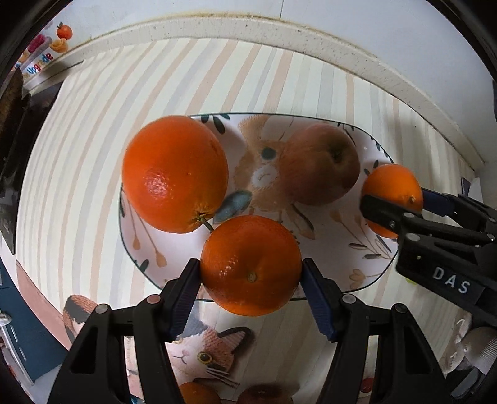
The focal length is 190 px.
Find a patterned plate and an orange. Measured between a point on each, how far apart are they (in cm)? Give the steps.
Patterned plate: at (367, 261), depth ~ 15.4 cm
Orange: at (251, 264), depth ~ 9.1 cm
Gap in the image plane ~ 11.4 cm
Depth gap = 15.4 - 9.1 = 6.3 cm
Distance = sqrt(gap in the image plane**2 + depth gap**2) = sqrt(11.4**2 + 6.3**2) = 13.0 cm
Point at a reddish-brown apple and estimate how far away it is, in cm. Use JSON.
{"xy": [320, 163], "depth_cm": 10.9}
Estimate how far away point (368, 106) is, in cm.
19.0
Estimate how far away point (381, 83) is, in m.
0.19
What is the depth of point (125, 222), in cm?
13.9
